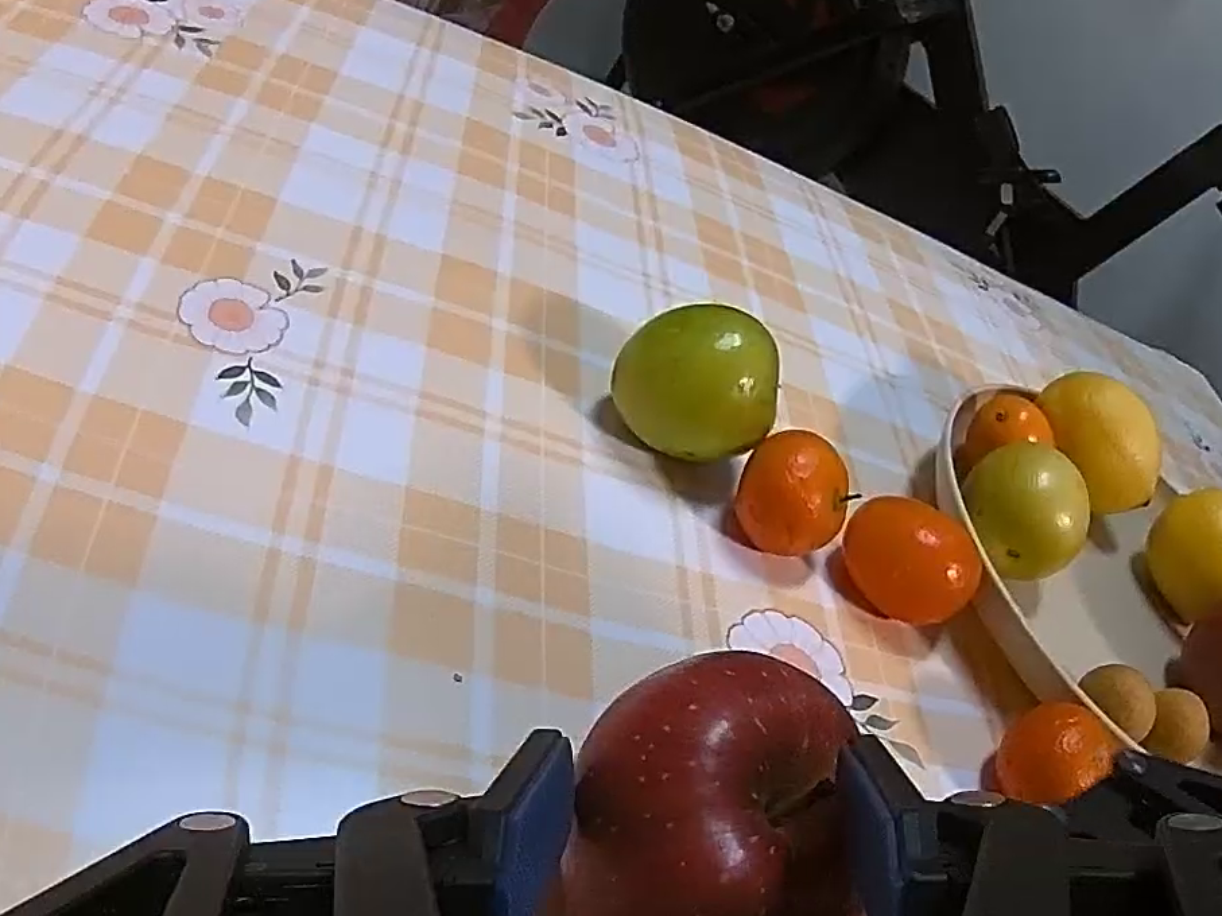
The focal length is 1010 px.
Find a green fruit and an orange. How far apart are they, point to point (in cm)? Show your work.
Green fruit: pixel (693, 387), depth ≈ 27.0 cm
Orange: pixel (910, 557), depth ≈ 28.6 cm
Difference in the image plane ≈ 7.8 cm
Depth difference = 28.6 - 27.0 = 1.6 cm
Distance = √(difference in the image plane² + depth difference²) = √(7.8² + 1.6²) = 8.0 cm
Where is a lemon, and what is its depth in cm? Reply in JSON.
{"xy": [1105, 429], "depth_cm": 36.6}
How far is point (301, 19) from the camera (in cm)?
36.3
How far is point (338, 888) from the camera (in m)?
0.082
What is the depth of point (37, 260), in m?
0.213
